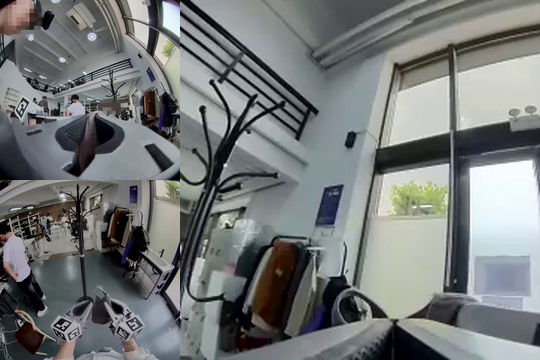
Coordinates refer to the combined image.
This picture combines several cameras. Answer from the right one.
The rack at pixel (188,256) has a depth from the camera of 1.8 ft.
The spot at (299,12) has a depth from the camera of 11.7 ft.
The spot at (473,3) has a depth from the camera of 8.1 ft.
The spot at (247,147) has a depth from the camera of 8.2 ft.
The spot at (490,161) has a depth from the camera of 6.1 ft.
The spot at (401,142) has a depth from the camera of 9.0 ft.
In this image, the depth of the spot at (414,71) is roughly 10.9 ft.
